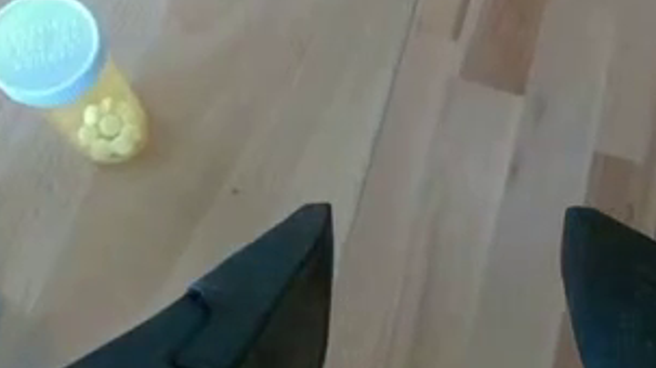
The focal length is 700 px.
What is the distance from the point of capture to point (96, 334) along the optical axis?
0.209 m

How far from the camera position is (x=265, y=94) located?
0.743 ft

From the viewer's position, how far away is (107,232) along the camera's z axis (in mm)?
216

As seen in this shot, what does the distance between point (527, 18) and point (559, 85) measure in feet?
0.146

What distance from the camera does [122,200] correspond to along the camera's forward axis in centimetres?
21.9

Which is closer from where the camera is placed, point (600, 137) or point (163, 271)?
point (163, 271)

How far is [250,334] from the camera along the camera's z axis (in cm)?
6.8

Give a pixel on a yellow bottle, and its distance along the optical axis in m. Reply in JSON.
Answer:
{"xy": [63, 79], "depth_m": 0.165}

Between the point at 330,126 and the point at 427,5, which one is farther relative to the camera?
the point at 427,5

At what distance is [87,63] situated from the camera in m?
0.166

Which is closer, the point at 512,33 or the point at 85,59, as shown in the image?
the point at 85,59

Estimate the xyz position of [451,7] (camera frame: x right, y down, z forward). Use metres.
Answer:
(0.072, -0.102, 0.395)

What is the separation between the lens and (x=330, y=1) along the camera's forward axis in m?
0.234

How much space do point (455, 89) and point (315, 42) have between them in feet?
0.556

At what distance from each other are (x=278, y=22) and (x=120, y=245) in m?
0.086

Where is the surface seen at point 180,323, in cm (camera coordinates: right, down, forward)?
(-1.4, 1.3, 7.0)

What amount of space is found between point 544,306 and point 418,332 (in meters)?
0.066

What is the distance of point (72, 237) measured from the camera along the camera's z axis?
8.50 inches
